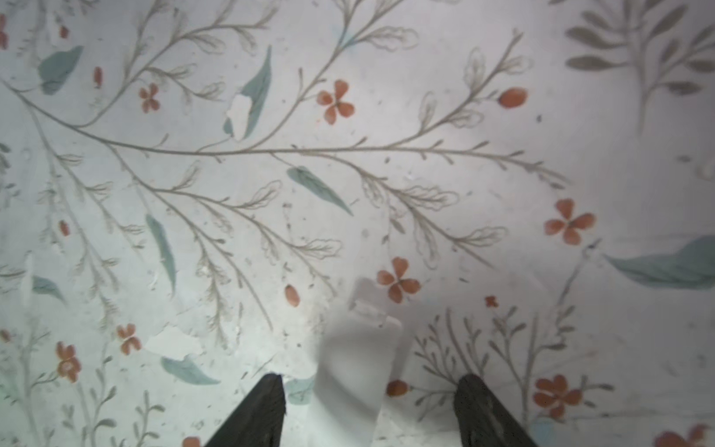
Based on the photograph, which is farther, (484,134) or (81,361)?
(81,361)

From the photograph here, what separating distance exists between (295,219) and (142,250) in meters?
0.079

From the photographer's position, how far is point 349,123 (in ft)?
0.342

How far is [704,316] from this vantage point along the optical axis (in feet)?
0.248

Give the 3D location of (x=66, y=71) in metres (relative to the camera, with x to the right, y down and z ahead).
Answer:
(-0.139, -0.068, 0.147)

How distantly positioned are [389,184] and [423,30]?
0.048m

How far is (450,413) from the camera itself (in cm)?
9.8

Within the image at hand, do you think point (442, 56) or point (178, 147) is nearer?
point (442, 56)

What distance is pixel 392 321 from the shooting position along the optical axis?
4.07 inches

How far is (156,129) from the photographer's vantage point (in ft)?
0.433

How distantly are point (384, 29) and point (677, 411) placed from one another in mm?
139

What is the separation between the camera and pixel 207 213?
0.126 m

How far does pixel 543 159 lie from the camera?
8.6cm

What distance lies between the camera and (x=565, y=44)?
83 millimetres

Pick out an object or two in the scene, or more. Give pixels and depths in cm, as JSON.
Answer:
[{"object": "small white plastic cover", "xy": [357, 378], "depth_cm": 10.9}]

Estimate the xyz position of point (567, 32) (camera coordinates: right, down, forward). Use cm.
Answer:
(6.1, -5.2, 8.2)

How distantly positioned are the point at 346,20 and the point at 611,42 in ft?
0.265

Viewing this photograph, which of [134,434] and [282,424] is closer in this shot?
[282,424]
